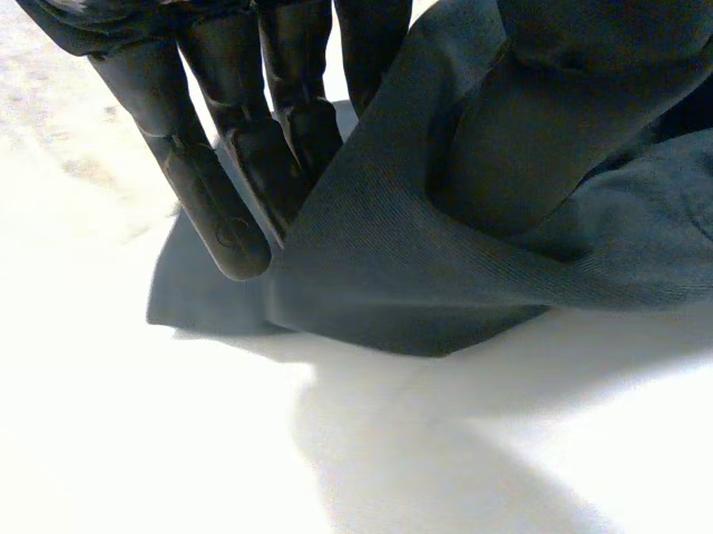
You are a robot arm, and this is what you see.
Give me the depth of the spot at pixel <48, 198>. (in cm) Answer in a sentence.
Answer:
Along the camera's viewing axis, the spot at pixel <48, 198> is 52.8 cm out.
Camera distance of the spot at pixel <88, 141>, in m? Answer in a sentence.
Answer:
The estimated depth of the spot at pixel <88, 141> from the camera is 0.543 m.
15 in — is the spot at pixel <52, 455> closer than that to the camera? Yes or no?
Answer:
Yes
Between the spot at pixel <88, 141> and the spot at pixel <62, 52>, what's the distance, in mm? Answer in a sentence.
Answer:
The Euclidean distance from the spot at pixel <88, 141> to the spot at pixel <62, 52> measures 102 mm.
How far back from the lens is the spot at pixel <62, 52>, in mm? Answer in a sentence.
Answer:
From where the picture was taken, the spot at pixel <62, 52> is about 514 mm away.
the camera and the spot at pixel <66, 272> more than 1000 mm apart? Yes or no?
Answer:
No
